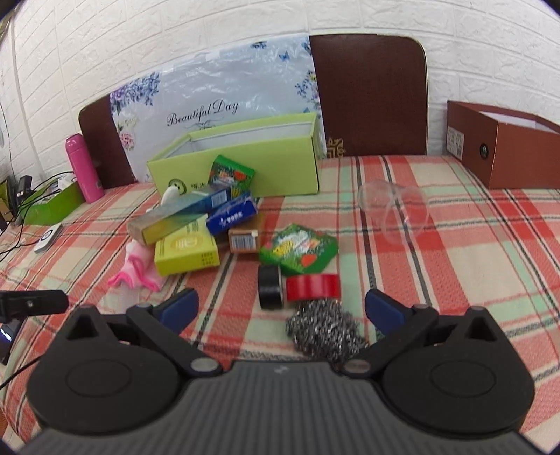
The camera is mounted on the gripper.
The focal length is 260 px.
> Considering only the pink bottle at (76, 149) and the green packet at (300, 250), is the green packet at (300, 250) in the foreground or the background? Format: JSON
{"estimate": "the foreground"}
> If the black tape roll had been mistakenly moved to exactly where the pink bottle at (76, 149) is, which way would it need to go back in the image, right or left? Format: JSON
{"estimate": "right"}
